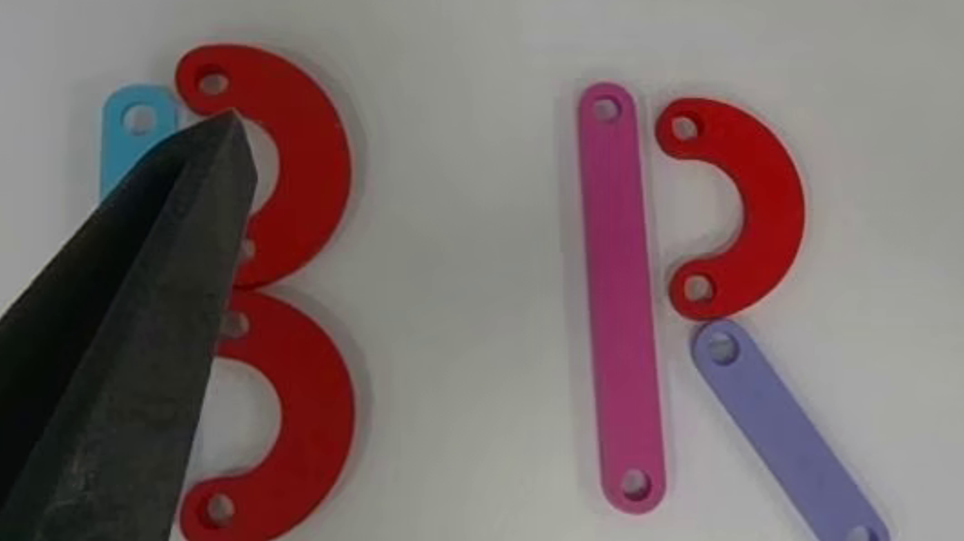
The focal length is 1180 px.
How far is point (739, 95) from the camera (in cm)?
37.5
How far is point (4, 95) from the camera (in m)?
0.34
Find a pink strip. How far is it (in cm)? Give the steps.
Pixel: (627, 387)
Edges: (605, 83), (635, 513)
Size in the image = √((635 - 605)² + (513 - 83)²) = 431 px
Real size ≈ 13.0 cm
Distance from the camera = focal length × real size / size in the image = 1180 × 13.0 / 431 = 35.6 cm
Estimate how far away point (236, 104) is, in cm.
34.1
